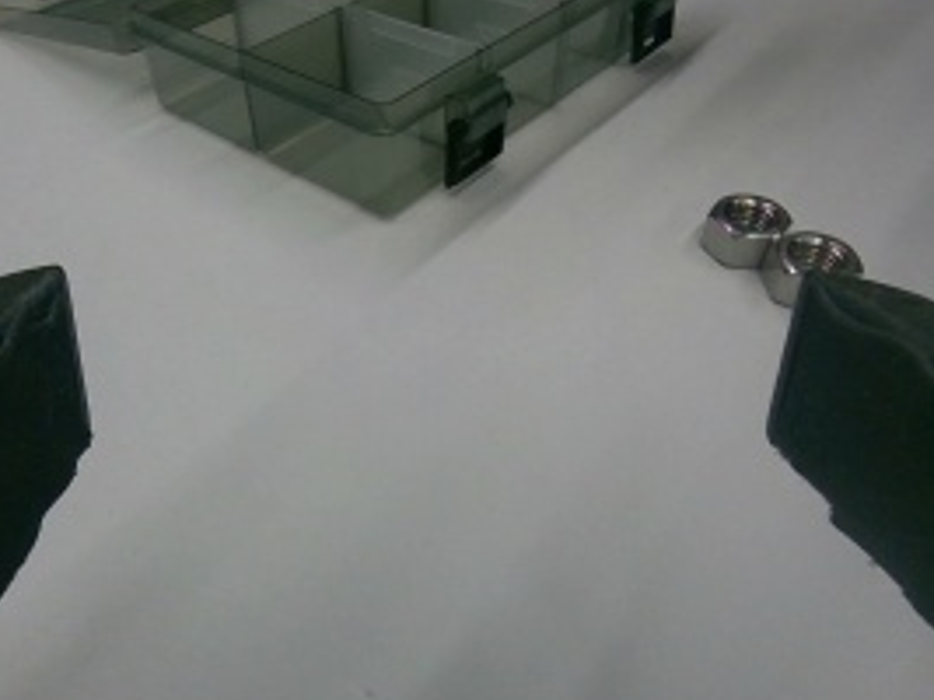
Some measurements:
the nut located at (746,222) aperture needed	0.7in
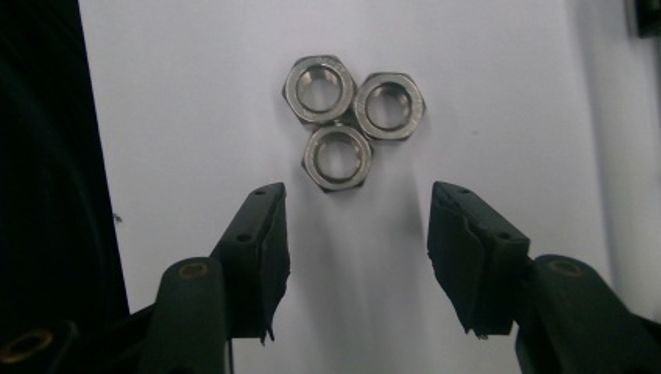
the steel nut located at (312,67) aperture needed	0.8in
